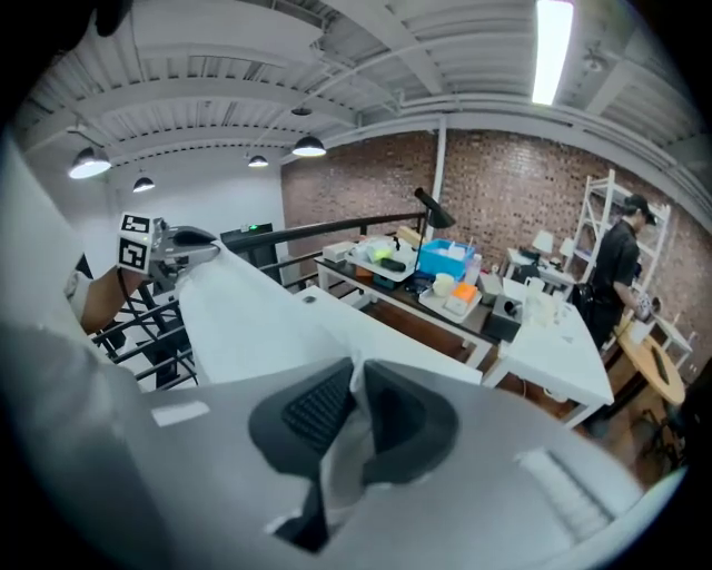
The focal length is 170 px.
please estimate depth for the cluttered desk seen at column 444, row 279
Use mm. About 744 mm
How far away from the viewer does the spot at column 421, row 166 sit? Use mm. About 2382 mm
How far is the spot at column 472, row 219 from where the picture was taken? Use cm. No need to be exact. About 214 cm
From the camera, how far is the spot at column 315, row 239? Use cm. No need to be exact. About 505 cm
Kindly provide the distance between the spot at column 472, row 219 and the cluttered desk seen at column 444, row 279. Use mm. About 2083 mm
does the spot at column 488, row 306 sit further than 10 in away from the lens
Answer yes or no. Yes
